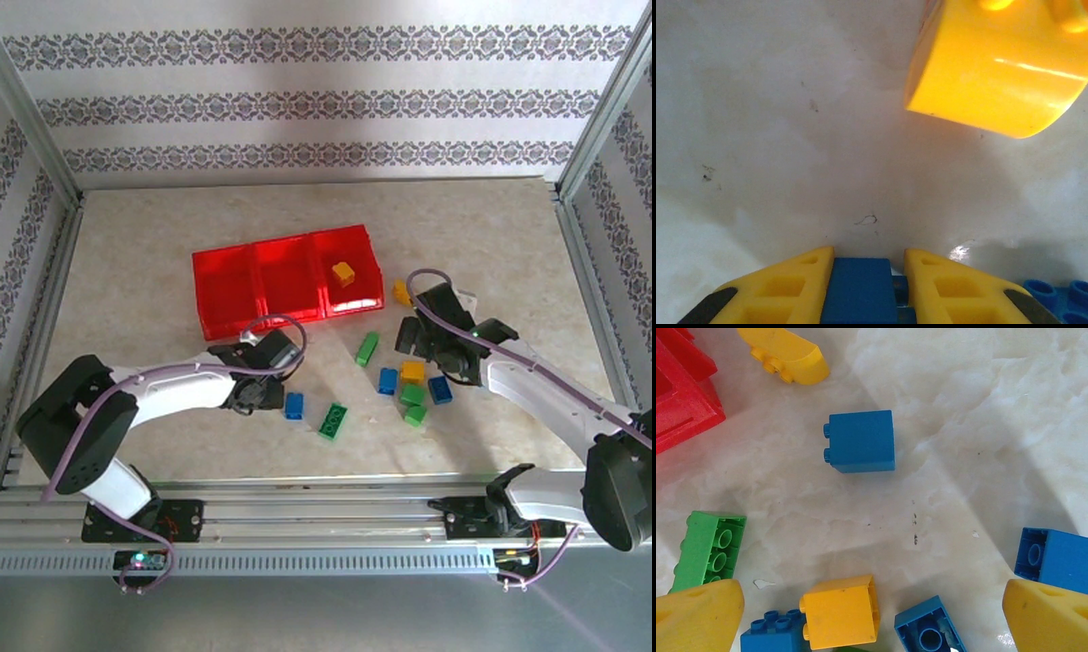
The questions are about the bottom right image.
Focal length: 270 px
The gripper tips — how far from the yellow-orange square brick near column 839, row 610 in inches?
Roughly 2.7 inches
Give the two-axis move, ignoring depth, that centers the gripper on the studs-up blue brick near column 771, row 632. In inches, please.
Left: 2.4 inches / down: 2.8 inches
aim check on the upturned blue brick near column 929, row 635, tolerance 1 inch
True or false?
False
